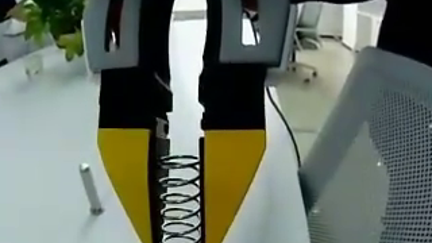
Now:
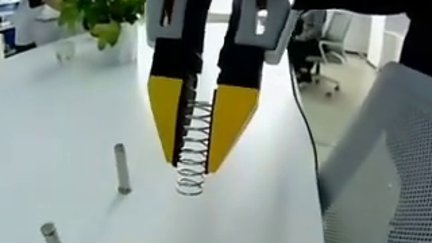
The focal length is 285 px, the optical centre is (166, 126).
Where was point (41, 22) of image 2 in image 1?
[9, 37]
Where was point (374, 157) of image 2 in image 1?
[358, 150]
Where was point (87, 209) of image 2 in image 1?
[59, 233]
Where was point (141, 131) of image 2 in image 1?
hidden
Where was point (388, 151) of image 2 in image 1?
[371, 143]
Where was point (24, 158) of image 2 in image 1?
out of view
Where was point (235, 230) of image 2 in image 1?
hidden
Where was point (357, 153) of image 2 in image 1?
[338, 146]
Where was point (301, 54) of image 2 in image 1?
hidden
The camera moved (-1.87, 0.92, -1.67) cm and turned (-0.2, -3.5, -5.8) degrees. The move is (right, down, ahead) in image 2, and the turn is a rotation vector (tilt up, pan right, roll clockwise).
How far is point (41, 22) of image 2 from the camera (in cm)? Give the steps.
In image 1: (9, 37)
Lens distortion: too large to triangulate
Estimated depth ≈ 126.5 cm
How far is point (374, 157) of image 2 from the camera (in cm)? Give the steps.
In image 1: (358, 150)
Lens distortion: too large to triangulate
Estimated depth ≈ 22.5 cm
